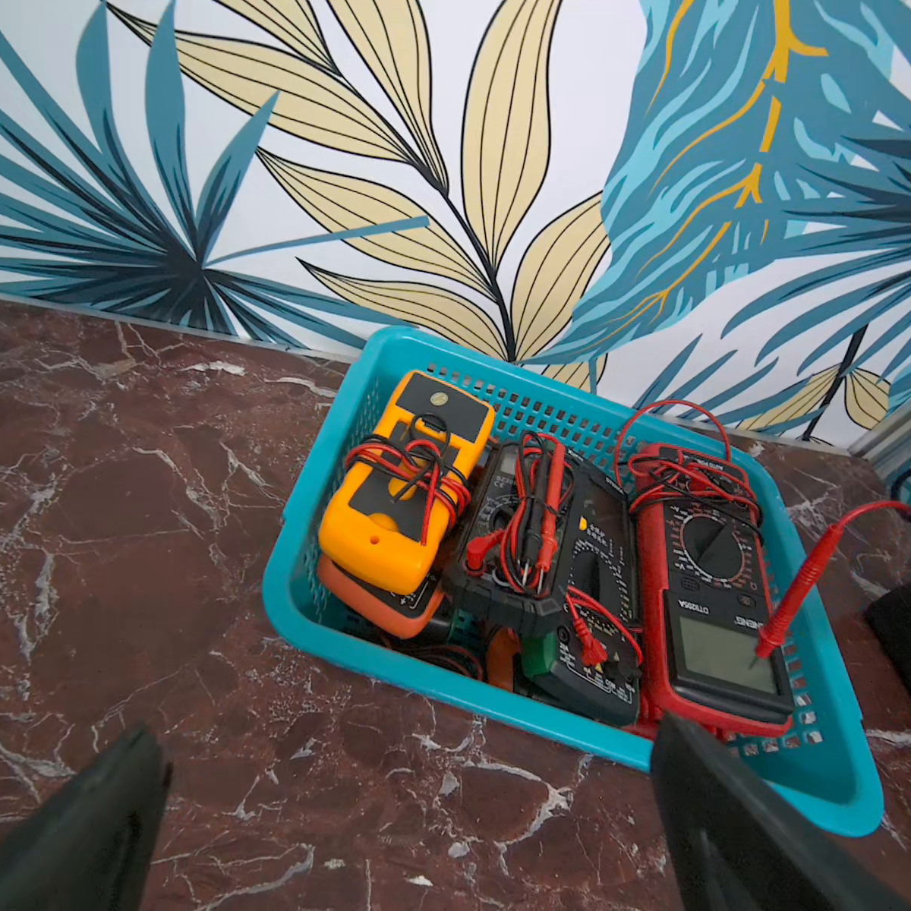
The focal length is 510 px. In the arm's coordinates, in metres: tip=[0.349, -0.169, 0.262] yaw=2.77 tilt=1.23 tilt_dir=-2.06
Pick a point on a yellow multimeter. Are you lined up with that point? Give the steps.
Yellow multimeter: pixel (408, 490)
Spot straight below the gripper: (273, 878)
Offset right in the image: about 0.036 m
Offset up in the image: about 0.153 m
Image right, in the arm's axes = (cos(yaw), sin(yaw)) = (cos(2.77), sin(2.77)) = (-0.932, 0.363)
Image up, in the arm's axes = (-sin(yaw), cos(yaw)) = (-0.363, -0.932)
Move = offset right * image right + offset up * image up = 0.036 * (-0.932, 0.363) + 0.153 * (-0.363, -0.932) = (-0.089, -0.130) m
Goal = tip + move = (0.349, -0.169) + (-0.089, -0.130) = (0.260, -0.299) m
Distance to move = sqrt((-0.089)^2 + (-0.130)^2) = 0.158 m
Lined up (within 0.02 m)? 0.158 >= 0.02, so no
